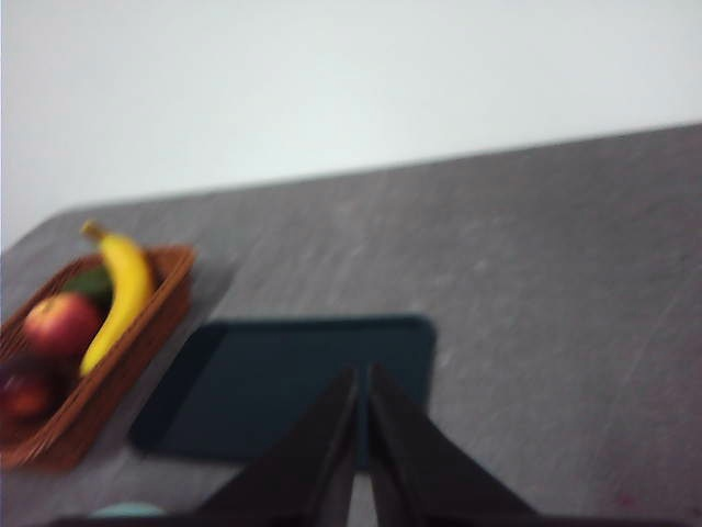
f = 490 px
Operator: the depth at the wicker basket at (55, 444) in cm?
Robot: 40.3 cm
Operator: Compute the x-y correction (gripper frame, no approach) needed to point the gripper at the wicker basket. I need it in cm.
Robot: left 24.8 cm / down 21.2 cm
